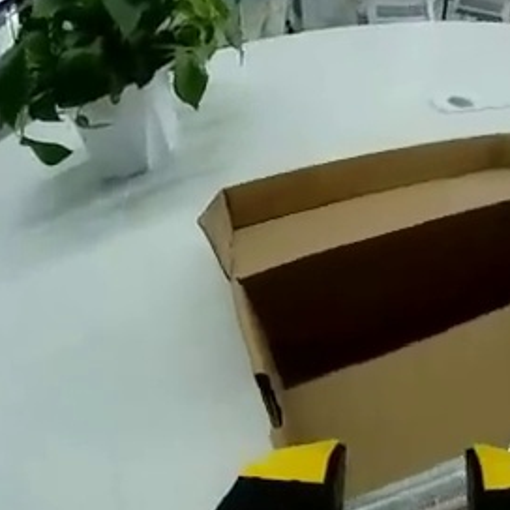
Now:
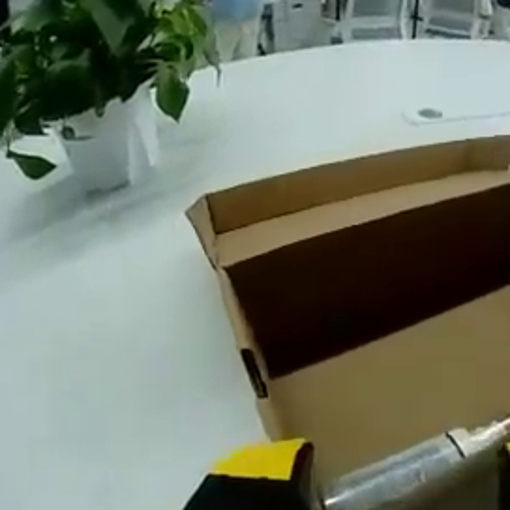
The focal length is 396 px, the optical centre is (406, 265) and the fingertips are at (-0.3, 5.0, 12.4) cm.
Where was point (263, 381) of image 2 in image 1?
[278, 404]
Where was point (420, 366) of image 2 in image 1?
[441, 380]
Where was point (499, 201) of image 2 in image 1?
out of view
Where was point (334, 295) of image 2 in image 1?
[355, 304]
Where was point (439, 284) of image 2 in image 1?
[464, 292]
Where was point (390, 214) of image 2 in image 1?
[416, 224]
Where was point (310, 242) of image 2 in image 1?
[332, 253]
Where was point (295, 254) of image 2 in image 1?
[315, 262]
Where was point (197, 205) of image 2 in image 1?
[213, 204]
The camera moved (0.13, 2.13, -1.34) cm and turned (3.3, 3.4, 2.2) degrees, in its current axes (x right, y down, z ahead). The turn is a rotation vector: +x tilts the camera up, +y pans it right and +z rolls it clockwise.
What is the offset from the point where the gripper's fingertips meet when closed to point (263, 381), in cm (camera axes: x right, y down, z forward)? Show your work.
Same point in image 1: (278, 404)
Lens distortion: significant, but it mostly cancels in the depth
Corrected for the turn = (278, 404) rotated by (-3.3, -3.4, -2.2) degrees = (254, 439)
Shift in y = 439 − 381 = 58 px
Pixels from centre = 439 − 265 = 174 px
Depth = (focal length × move down − pixels from centre × move ahead) ÷ shift = (396 × 2.13 − 174 × (-1.34)) ÷ 58 = (843.48 − (-233.16)) ÷ 58 = 1076.64 ÷ 58 = 18.6 cm
Right of the camera ≈ -7.3 cm
Down from the camera ≈ 5.9 cm
Offset = (right, down, depth) − fingertips = (-7.3, 5.9, 18.6) − (-0.3, 5.0, 12.4) = (-7.0, 0.9, 6.2) cm
Would the fingertips close on that exact spot? no
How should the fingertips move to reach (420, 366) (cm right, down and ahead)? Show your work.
Same point in image 1: (441, 380)
Lens distortion: small
Corrected for the turn = (441, 380) rotated by (-3.3, -3.4, -2.2) degrees = (423, 404)
Shift in y = 404 − 366 = 38 px
Pixels from centre = 404 − 265 = 139 px
Depth = (focal length × move down − pixels from centre × move ahead) ÷ shift = (396 × 2.13 − 139 × (-1.34)) ÷ 38 = (843.48 − (-186.26)) ÷ 38 = 1029.74 ÷ 38 = 27.1 cm
Right of the camera ≈ 1.0 cm
Down from the camera ≈ 7.1 cm
Offset = (right, down, depth) − fingertips = (1.0, 7.1, 27.1) − (-0.3, 5.0, 12.4) = (1.3, 2.1, 14.7) cm
Would the fingertips close on that exact spot? no
